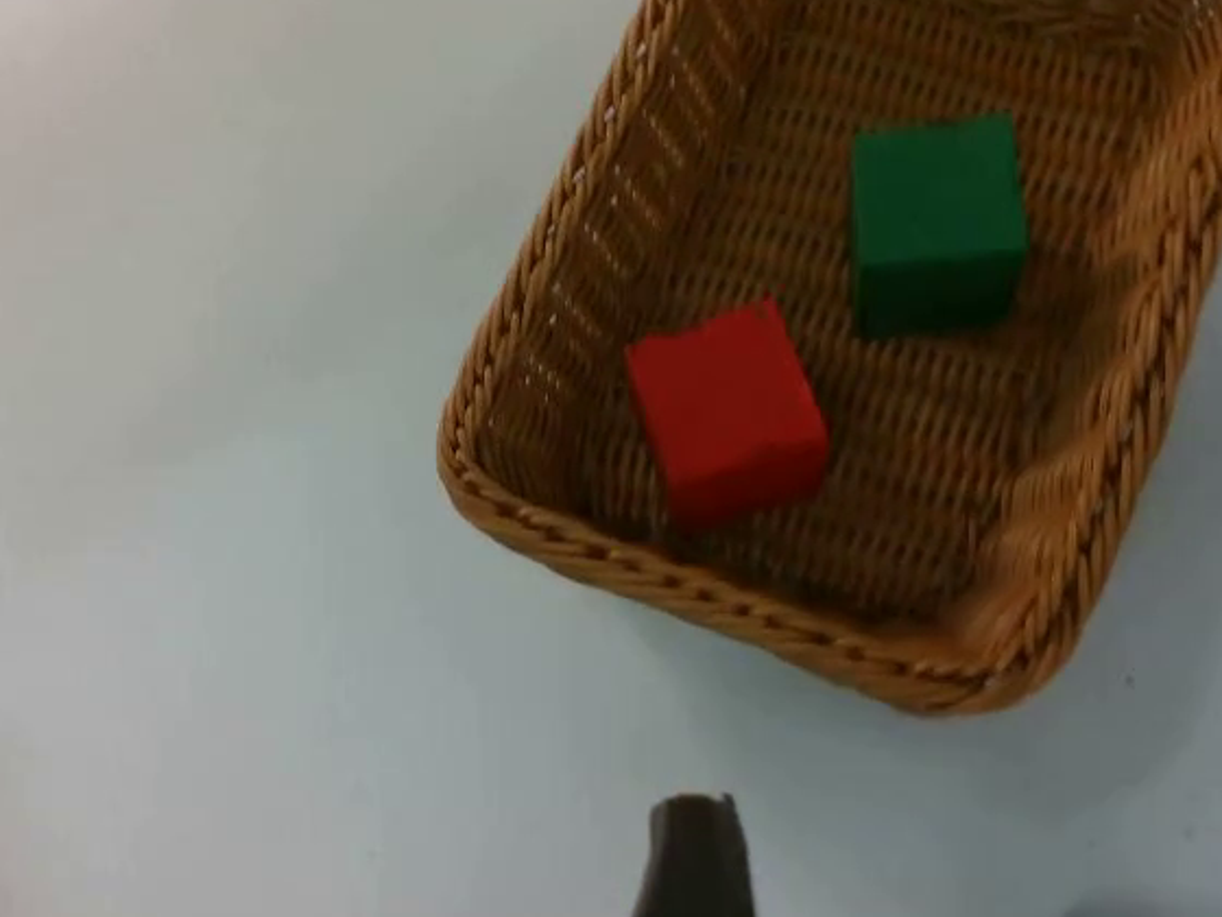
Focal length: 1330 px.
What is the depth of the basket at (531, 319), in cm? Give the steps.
Actual size ≈ 19.6 cm
Edge pixels: (577, 138), (1179, 376)
Apparent size = √((1179 − 577)² + (376 − 138)²) = 647 px
Depth = focal length × actual size ÷ apparent size = 1330 × 19.6 ÷ 647 = 40.3 cm
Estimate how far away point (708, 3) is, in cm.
45.8
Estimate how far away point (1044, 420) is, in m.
0.426
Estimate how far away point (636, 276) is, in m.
0.460
